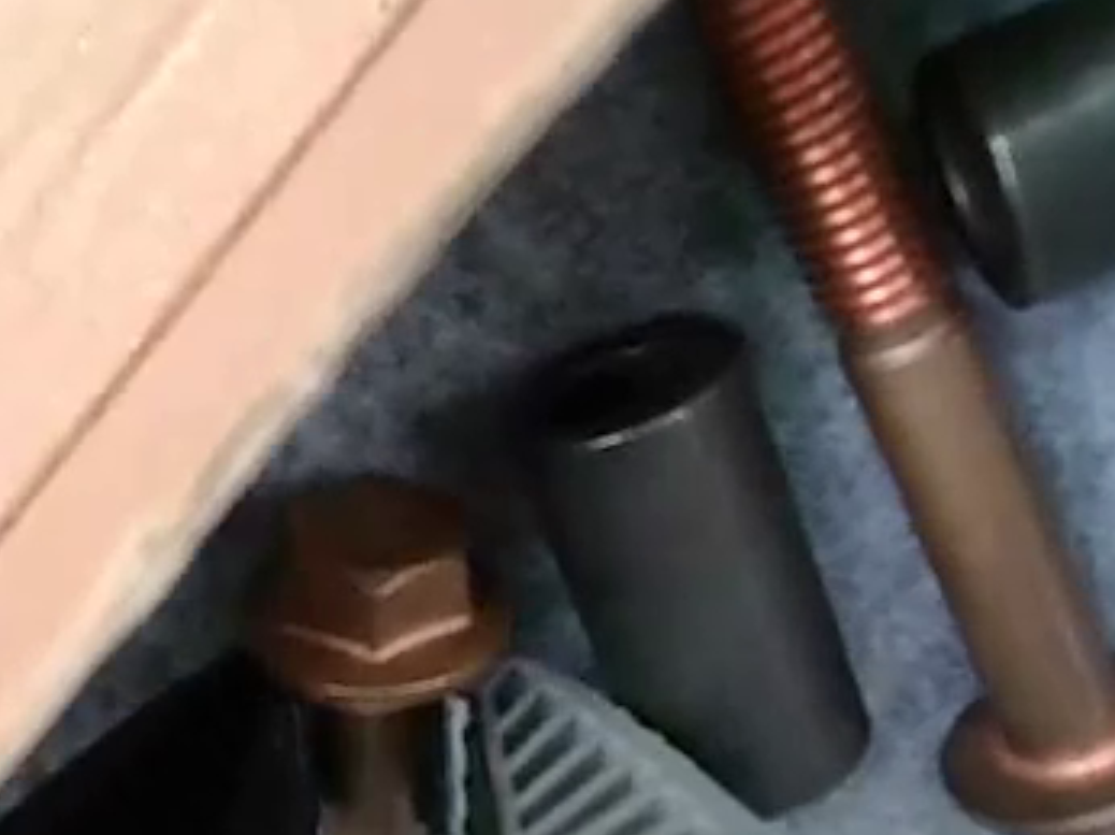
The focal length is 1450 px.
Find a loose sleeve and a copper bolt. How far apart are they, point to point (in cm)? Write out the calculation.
Loose sleeve: at (684, 559), depth ≈ 10.1 cm
Copper bolt: at (378, 610), depth ≈ 10.4 cm
Gap across the image ≈ 2.2 cm
Depth gap = 10.4 − 10.1 = 0.3 cm
Total distance = √(gap across the image² + depth gap²) = √(2.2² + 0.3²) = 2.2 cm
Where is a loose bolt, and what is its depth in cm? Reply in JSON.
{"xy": [942, 411], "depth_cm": 10.3}
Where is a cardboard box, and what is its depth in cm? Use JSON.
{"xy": [365, 285], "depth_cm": 5.4}
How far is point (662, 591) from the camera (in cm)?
10.3
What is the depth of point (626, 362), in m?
0.105
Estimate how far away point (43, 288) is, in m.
0.107
